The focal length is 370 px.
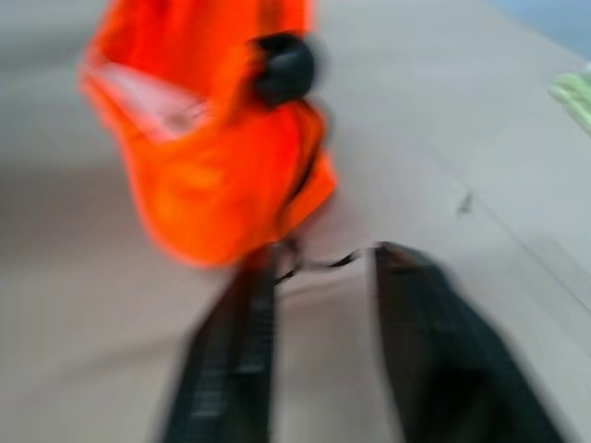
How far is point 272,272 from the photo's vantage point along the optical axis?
0.084m

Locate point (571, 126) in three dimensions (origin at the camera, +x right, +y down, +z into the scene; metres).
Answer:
(0.276, -0.093, 0.352)

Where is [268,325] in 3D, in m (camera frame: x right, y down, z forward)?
(-0.004, 0.019, 0.068)

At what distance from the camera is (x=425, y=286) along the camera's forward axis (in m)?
0.073

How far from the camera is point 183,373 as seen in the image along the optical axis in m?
0.061

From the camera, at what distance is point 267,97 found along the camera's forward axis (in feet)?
0.341

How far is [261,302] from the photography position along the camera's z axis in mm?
72

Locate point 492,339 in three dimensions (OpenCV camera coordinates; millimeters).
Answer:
(37, 21, 65)

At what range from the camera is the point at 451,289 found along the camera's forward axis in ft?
0.239

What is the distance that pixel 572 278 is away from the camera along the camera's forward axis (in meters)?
0.227

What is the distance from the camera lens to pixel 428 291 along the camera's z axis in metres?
0.072

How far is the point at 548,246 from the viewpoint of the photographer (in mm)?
242
